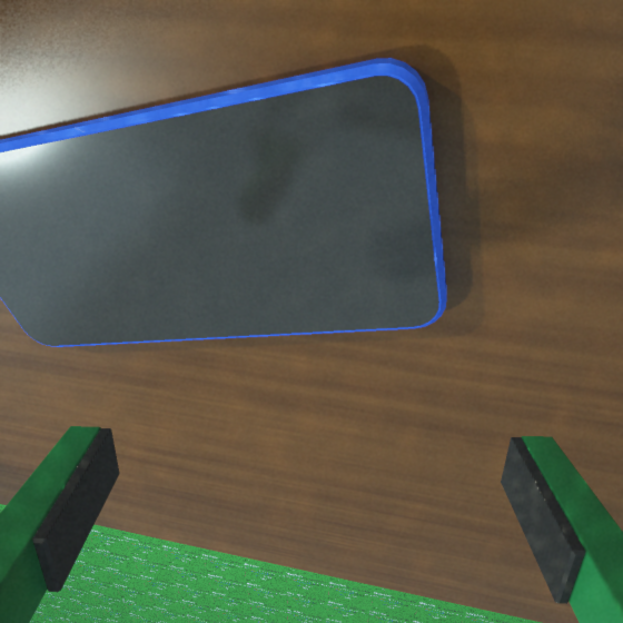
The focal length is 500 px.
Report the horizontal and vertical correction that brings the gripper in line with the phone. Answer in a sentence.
Lining up the fingers on the phone means moving them 2.2 centimeters left and 4.2 centimeters up.
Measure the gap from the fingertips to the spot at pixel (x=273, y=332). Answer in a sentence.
The spot at pixel (x=273, y=332) is located 5.4 centimeters from the end effector's fingertips.
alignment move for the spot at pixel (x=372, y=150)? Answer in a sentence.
The gripper is lined up with the spot at pixel (x=372, y=150) once it moves 1.4 centimeters right and 5.9 centimeters up.
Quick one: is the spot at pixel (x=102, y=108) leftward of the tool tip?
Yes
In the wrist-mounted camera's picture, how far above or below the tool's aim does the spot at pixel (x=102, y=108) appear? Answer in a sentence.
On the wrist cam picture, the spot at pixel (x=102, y=108) is away from where the fingers aim, vertically, by 6.7 centimeters up.
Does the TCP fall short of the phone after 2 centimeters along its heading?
Yes
